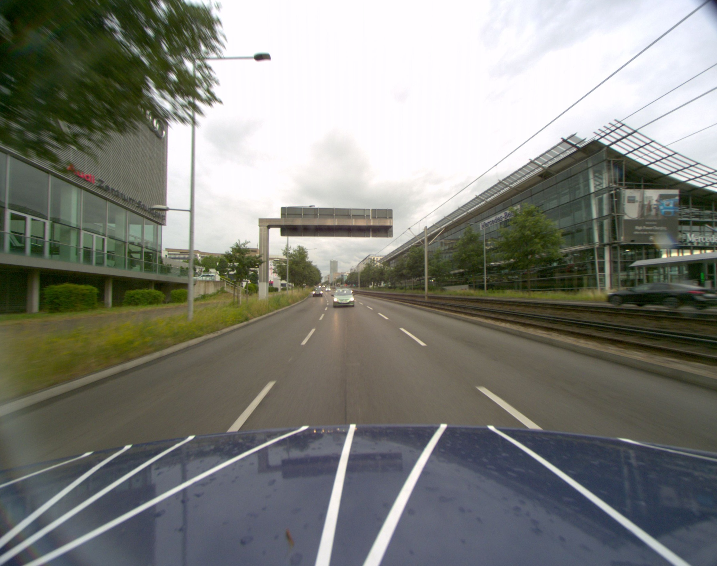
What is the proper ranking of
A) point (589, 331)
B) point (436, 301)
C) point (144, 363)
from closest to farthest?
point (144, 363) < point (589, 331) < point (436, 301)

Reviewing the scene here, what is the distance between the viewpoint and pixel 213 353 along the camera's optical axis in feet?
23.8

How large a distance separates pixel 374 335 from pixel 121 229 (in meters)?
29.1

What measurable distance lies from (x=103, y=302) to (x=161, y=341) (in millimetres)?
18063

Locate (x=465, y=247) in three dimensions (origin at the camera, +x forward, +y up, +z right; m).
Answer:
(46.45, 6.06, 18.18)

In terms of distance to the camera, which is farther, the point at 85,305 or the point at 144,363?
the point at 85,305

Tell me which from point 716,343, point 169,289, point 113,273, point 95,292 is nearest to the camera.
point 716,343

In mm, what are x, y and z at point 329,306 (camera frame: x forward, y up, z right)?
(23324, -2093, -2534)

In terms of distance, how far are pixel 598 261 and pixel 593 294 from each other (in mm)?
18021

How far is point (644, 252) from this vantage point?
37748 mm

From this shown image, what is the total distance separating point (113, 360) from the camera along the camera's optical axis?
5.51 metres

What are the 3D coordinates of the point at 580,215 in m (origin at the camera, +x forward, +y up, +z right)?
(40.43, 9.87, 32.51)

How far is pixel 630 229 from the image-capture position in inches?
1453

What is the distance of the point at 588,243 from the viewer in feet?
121

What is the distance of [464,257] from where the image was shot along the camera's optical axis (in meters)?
44.2

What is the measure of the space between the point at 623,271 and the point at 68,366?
54.2 meters

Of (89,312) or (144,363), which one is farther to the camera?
(89,312)

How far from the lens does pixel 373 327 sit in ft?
35.6

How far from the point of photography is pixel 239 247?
53.2 ft

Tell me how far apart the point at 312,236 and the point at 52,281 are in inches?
716

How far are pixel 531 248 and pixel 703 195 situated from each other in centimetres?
2837

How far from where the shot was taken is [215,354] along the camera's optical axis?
7155mm

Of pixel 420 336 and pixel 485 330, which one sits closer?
pixel 420 336
